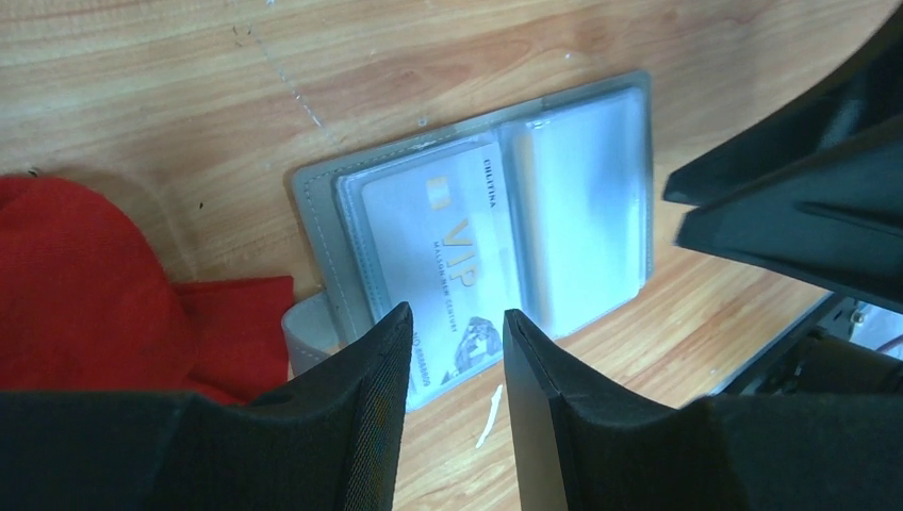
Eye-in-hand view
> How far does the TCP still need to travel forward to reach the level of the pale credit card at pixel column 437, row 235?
Around 2.8 centimetres forward.
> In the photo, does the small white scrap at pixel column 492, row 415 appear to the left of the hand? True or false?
false
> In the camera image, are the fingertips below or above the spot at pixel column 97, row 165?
In the camera image, the fingertips are below the spot at pixel column 97, row 165.
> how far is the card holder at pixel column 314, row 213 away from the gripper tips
About 5.6 centimetres from the card holder at pixel column 314, row 213.
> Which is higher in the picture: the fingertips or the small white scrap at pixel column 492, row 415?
In the picture, the fingertips appear higher than the small white scrap at pixel column 492, row 415.
